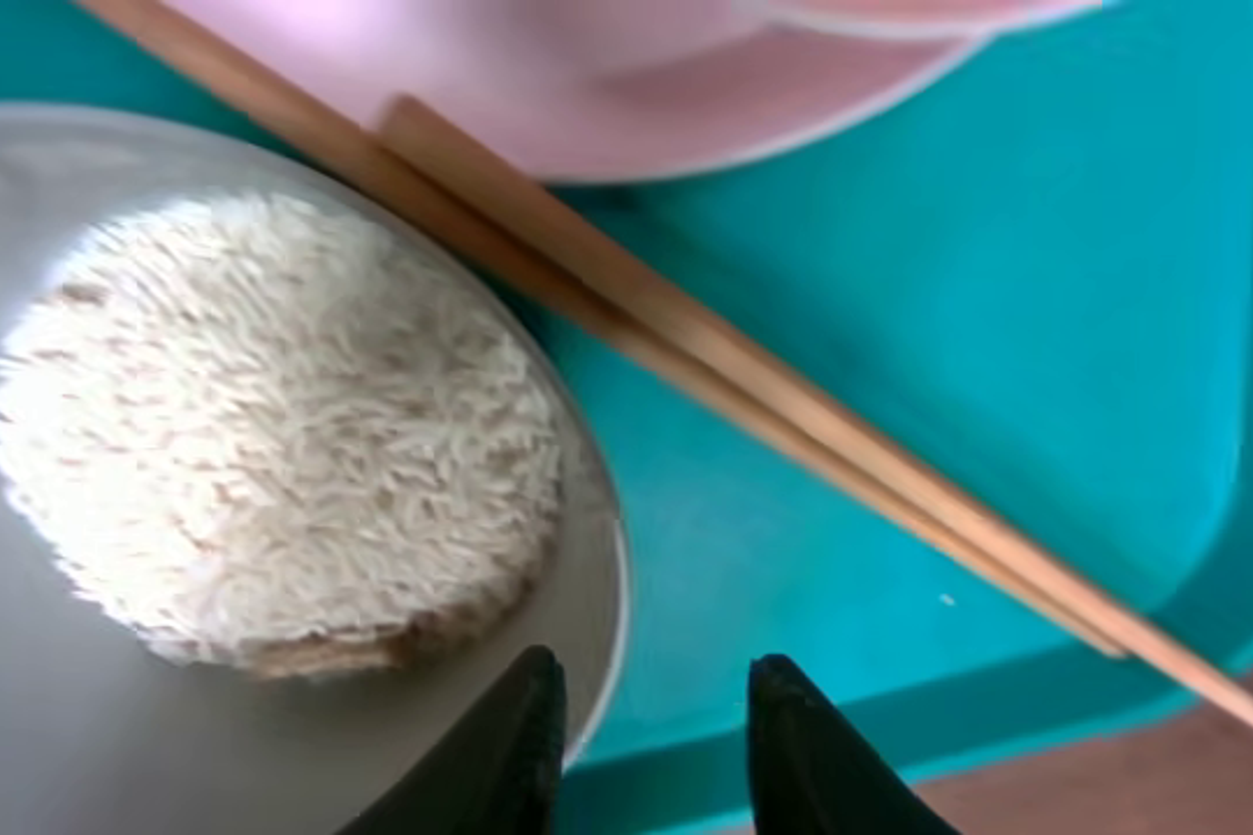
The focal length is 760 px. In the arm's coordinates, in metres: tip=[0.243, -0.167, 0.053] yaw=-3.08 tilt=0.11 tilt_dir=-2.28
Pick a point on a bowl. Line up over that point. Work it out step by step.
Bowl: at (82, 738)
Where the gripper would land: (633, 480)
Gap right in the picture ≈ -0.096 m
Gap up in the picture ≈ -0.032 m
Picture right, in the arm's axes = (cos(yaw), sin(yaw)) = (cos(-3.08), sin(-3.08)) = (-0.998, -0.062)
Picture up, in the arm's axes = (-sin(yaw), cos(yaw)) = (0.062, -0.998)
Move = gap right * picture right + gap up * picture up = -0.096 * (-0.998, -0.062) + (-0.032) * (0.062, -0.998) = (0.094, 0.038) m
Goal = tip + move = (0.243, -0.167) + (0.094, 0.038) = (0.337, -0.129) m
Length of the move = sqrt(0.094^2 + 0.038^2) = 0.101 m
Lined up before moving (within 0.02 m)? 0.101 >= 0.02, so no
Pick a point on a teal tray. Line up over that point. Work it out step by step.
Teal tray: at (1066, 265)
Where the gripper would land: (633, 480)
Gap right in the picture ≈ 0.081 m
Gap up in the picture ≈ 0.043 m
Picture right, in the arm's axes = (cos(yaw), sin(yaw)) = (cos(-3.08), sin(-3.08)) = (-0.998, -0.062)
Picture up, in the arm's axes = (-sin(yaw), cos(yaw)) = (0.062, -0.998)
Move = gap right * picture right + gap up * picture up = 0.081 * (-0.998, -0.062) + 0.043 * (0.062, -0.998) = (-0.078, -0.048) m
Goal = tip + move = (0.243, -0.167) + (-0.078, -0.048) = (0.165, -0.215) m
Length of the move = sqrt((-0.078)^2 + (-0.048)^2) = 0.092 m
Lined up before moving (within 0.02 m)? 0.092 >= 0.02, so no
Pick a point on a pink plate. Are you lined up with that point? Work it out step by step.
Pink plate: at (613, 91)
Where the gripper would land: (633, 480)
Gap right in the picture ≈ -0.004 m
Gap up in the picture ≈ 0.071 m
Picture right, in the arm's axes = (cos(yaw), sin(yaw)) = (cos(-3.08), sin(-3.08)) = (-0.998, -0.062)
Picture up, in the arm's axes = (-sin(yaw), cos(yaw)) = (0.062, -0.998)
Move = gap right * picture right + gap up * picture up = -0.004 * (-0.998, -0.062) + 0.071 * (0.062, -0.998) = (0.008, -0.071) m
Goal = tip + move = (0.243, -0.167) + (0.008, -0.071) = (0.251, -0.238) m
Length of the move = sqrt(0.008^2 + (-0.071)^2) = 0.071 m
Lined up (within 0.02 m)? 0.071 >= 0.02, so no
